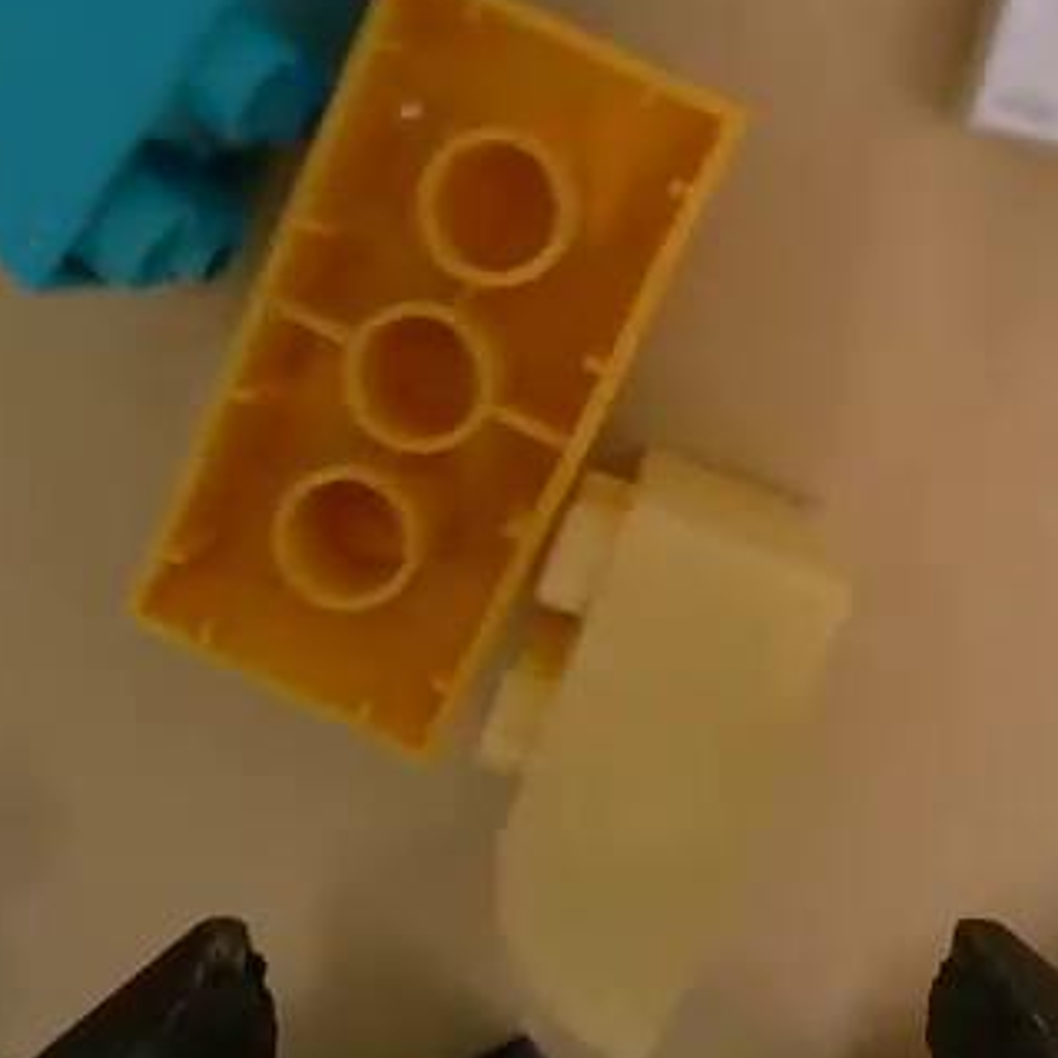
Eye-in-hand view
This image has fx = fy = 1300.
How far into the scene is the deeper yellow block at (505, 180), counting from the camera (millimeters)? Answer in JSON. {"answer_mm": 114}
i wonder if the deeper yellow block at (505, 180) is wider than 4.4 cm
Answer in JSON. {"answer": false}
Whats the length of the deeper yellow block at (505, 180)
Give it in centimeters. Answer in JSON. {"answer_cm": 6.4}
